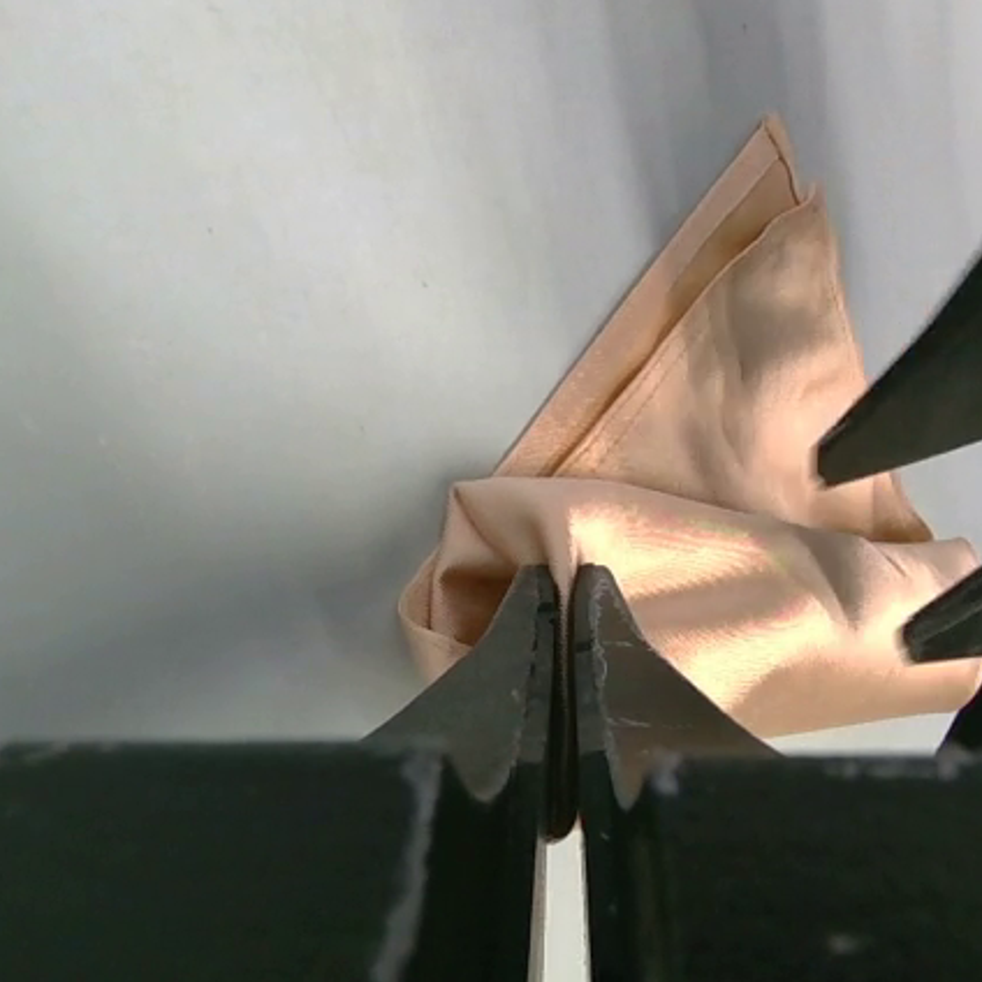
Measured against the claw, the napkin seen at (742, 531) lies right.
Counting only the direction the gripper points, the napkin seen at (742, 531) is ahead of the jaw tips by 1.6 inches.
